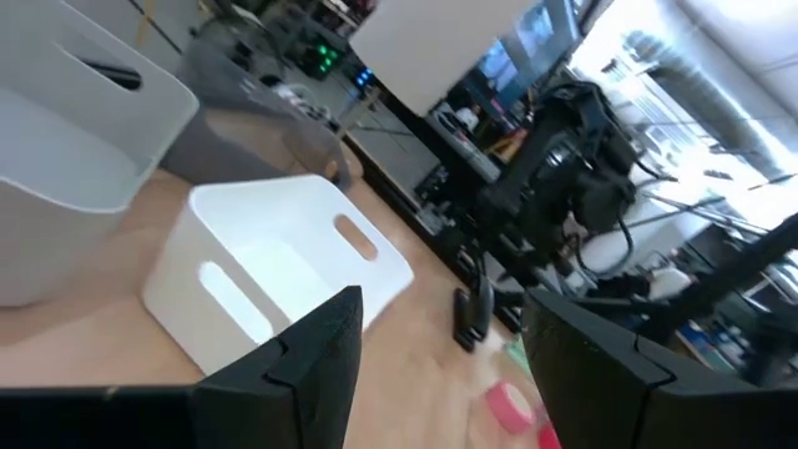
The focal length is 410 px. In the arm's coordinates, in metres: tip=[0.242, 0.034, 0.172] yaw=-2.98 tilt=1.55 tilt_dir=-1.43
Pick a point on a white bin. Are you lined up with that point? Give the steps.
White bin: pixel (258, 260)
Spot straight below the gripper: below the picture
Offset right in the picture ≈ -0.034 m
Offset up in the picture ≈ 0.233 m
Picture right, in the arm's axes = (cos(yaw), sin(yaw)) = (cos(-2.98), sin(-2.98)) = (-0.987, -0.161)
Picture up, in the arm's axes = (-sin(yaw), cos(yaw)) = (0.161, -0.987)
Move = offset right × picture right + offset up × picture up = -0.034 × (-0.987, -0.161) + 0.233 × (0.161, -0.987) = (0.071, -0.224) m
Goal = tip + move = (0.242, 0.034) + (0.071, -0.224) = (0.313, -0.190) m
Distance to move = √(0.071² + (-0.224)²) = 0.235 m
Lined up (within 0.02 m)? 0.235 ≥ 0.02, so no
